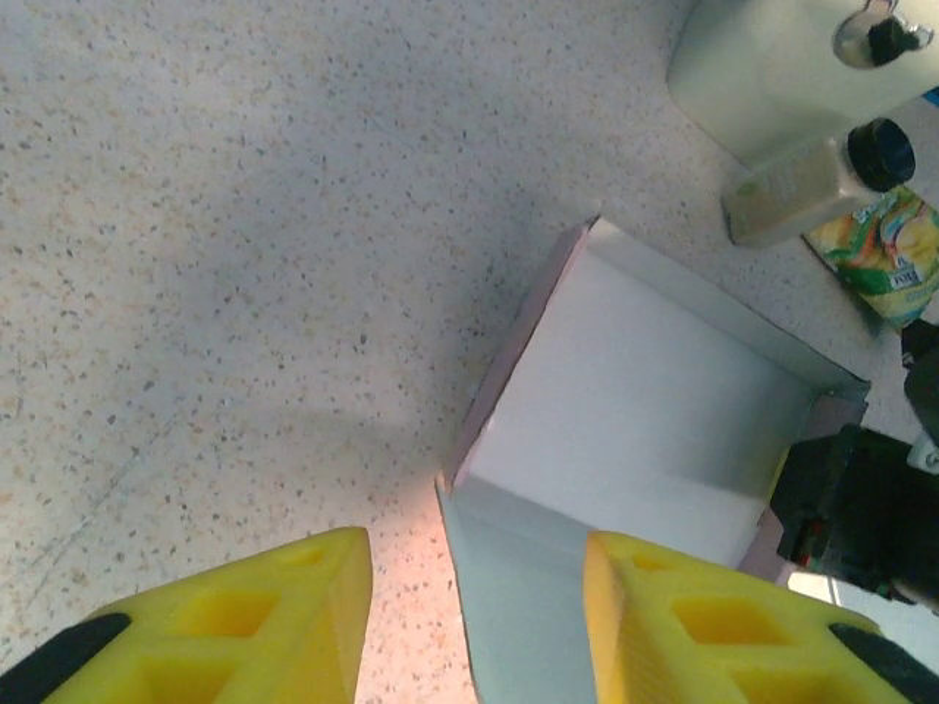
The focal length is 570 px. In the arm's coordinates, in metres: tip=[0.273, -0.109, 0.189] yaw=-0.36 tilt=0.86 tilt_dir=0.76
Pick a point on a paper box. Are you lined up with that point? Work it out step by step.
Paper box: pixel (640, 407)
Going straight down, the gripper lands at: (291, 530)
Error right in the picture: about 0.174 m
Error up in the picture: about 0.066 m
Picture right, in the arm's axes = (cos(yaw), sin(yaw)) = (cos(-0.36), sin(-0.36)) = (0.936, -0.352)
Picture up, in the arm's axes = (-sin(yaw), cos(yaw)) = (0.352, 0.936)
Move = error right * picture right + error up * picture up = 0.174 * (0.936, -0.352) + 0.066 * (0.352, 0.936) = (0.186, 0.001) m
Target = tip + move = (0.273, -0.109) + (0.186, 0.001) = (0.459, -0.108) m
Length of the move = sqrt(0.186^2 + 0.001^2) = 0.186 m
Lined up (within 0.02 m)? 0.186 >= 0.02, so no
